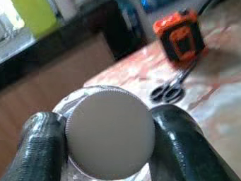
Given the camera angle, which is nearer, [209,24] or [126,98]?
[126,98]

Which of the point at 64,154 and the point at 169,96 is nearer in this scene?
the point at 64,154

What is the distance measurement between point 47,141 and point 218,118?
1.232 feet

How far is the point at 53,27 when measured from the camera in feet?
3.402

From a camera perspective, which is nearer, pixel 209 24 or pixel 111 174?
pixel 111 174

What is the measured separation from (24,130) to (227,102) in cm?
39.8

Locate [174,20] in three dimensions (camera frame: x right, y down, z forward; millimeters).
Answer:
(104, -135, 581)

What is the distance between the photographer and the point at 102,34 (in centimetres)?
102.5

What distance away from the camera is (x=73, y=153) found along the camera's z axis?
0.086 meters

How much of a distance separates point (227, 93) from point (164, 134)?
1.307ft

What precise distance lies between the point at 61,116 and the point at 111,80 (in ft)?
1.912

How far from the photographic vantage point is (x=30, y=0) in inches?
39.73

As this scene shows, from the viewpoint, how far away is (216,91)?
0.473 meters

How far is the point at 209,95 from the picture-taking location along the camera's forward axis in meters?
0.470

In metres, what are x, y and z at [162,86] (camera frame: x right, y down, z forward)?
(0.078, -0.006, 0.552)

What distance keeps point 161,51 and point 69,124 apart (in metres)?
0.617

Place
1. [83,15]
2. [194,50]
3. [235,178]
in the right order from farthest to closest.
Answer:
[83,15] → [194,50] → [235,178]

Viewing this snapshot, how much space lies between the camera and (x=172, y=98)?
50.6 centimetres

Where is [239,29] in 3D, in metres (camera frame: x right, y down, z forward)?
(0.236, -0.120, 0.611)

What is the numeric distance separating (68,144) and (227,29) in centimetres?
61.9

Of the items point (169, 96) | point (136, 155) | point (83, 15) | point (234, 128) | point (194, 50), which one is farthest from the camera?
point (83, 15)

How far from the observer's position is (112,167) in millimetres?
87

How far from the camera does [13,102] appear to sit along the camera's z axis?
1.055 m
